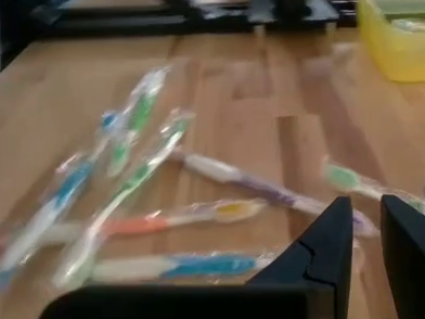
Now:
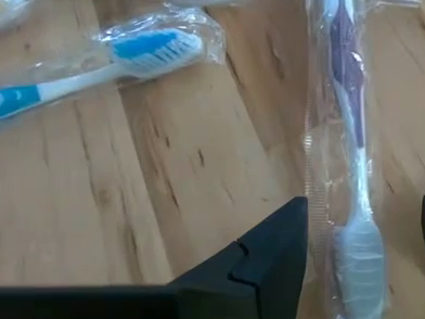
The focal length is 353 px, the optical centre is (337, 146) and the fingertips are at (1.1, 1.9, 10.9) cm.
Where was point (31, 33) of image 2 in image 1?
[253, 226]
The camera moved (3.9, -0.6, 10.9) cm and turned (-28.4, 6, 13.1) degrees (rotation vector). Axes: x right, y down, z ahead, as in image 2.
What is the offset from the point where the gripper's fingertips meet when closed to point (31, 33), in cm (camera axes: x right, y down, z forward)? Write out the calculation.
Same point in image 1: (253, 226)
Lens distortion: small
With the camera's turn undone = (253, 226) rotated by (28.4, -6, -13.1) degrees = (213, 71)
Parallax in x = 213 - 31 = 182 px
Pixels from centre = 213 - 337 = -124 px
Depth = (focal length × move right - pixels from centre × move ahead) / parallax = (353 × 3.9 - (-124) × 10.9) / 182 = (1376.7 - (-1351.6)) / 182 = 2728.3 / 182 = 15.0 cm
Right of the camera ≈ -13.2 cm
Down from the camera ≈ -4.9 cm
Offset = (right, down, depth) - fingertips = (-13.2, -4.9, 15.0) - (1.1, 1.9, 10.9) = (-14.3, -6.8, 4.1) cm
If I closed now, would that point be between the fingertips? no
